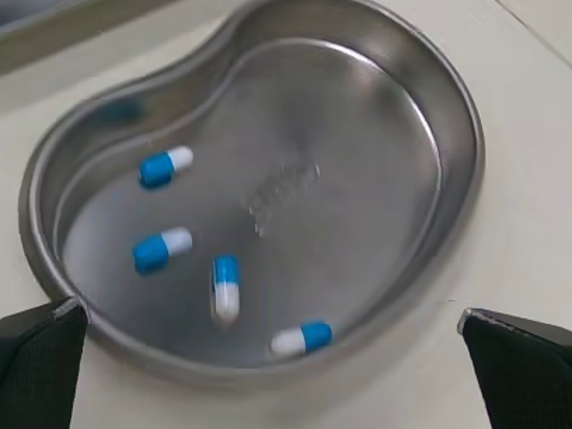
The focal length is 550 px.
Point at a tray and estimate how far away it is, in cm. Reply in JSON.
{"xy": [330, 128], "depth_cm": 21.4}
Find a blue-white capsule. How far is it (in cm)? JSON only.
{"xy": [159, 167], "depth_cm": 18.5}
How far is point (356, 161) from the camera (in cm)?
21.1
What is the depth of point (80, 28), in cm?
20.7
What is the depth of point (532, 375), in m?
0.079
